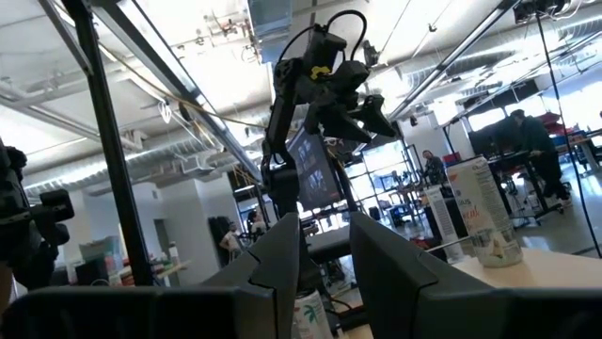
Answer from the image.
- Image up/down needed from the gripper axis for the white can @ (490, 227): down
- L/R of the white can @ (490, 227) w.r.t. gripper: right
- axial distance tip to the white can @ (490, 227) (cm): 27.9
